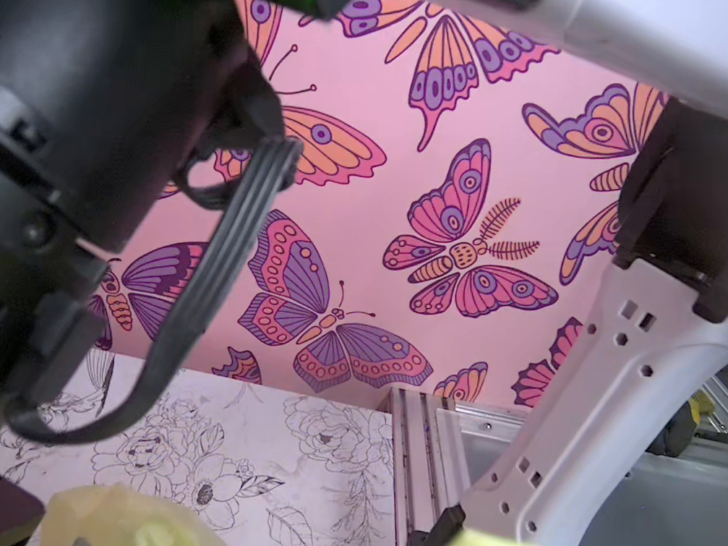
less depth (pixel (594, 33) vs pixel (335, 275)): Pixel (594, 33)
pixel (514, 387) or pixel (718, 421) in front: Pixel (514, 387)
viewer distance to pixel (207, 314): 0.079 meters
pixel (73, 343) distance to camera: 0.080 meters
